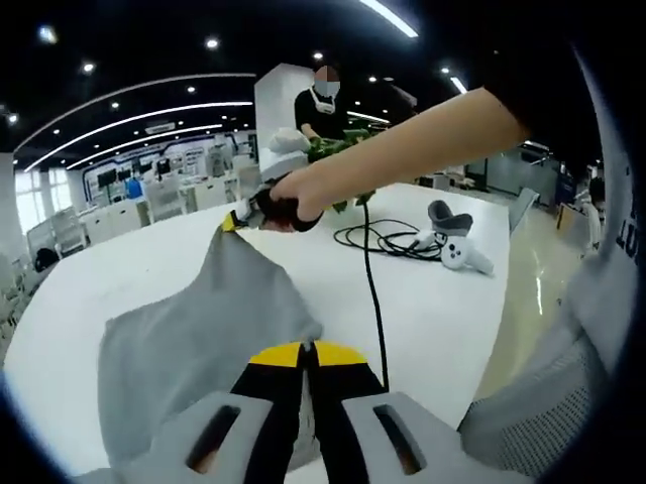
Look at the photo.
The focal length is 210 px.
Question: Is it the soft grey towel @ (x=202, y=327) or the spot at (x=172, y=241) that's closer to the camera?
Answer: soft grey towel @ (x=202, y=327)

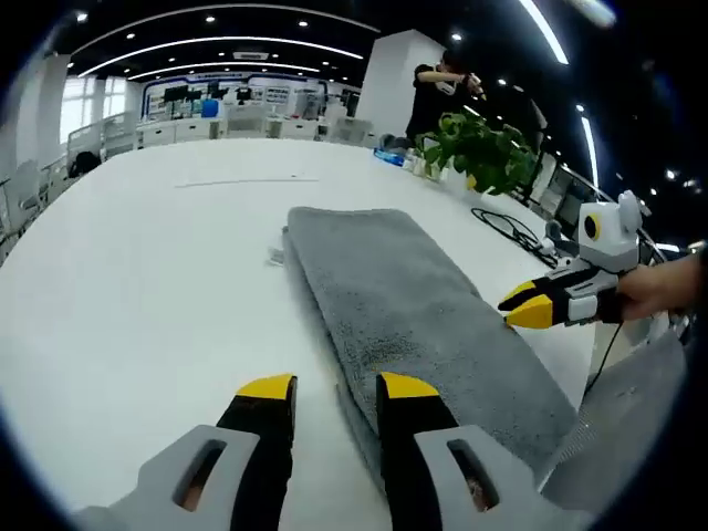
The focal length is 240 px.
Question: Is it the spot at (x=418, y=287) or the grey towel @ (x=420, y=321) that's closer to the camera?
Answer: grey towel @ (x=420, y=321)

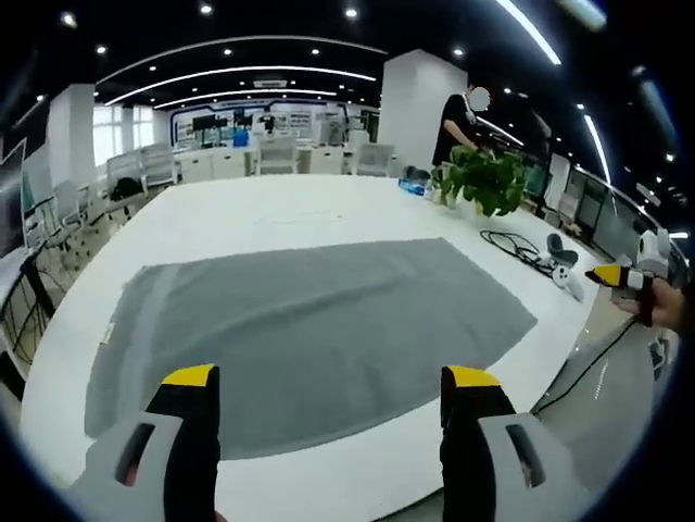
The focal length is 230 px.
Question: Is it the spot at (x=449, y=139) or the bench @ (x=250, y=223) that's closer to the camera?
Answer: bench @ (x=250, y=223)

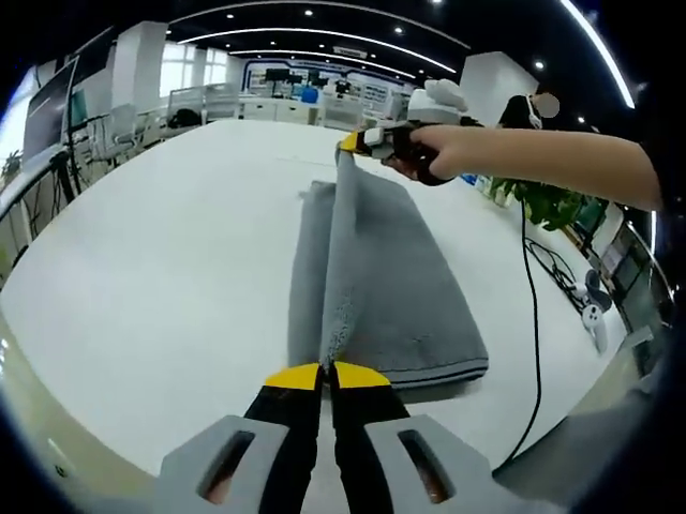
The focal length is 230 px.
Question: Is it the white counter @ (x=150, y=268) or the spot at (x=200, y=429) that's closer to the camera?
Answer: spot at (x=200, y=429)

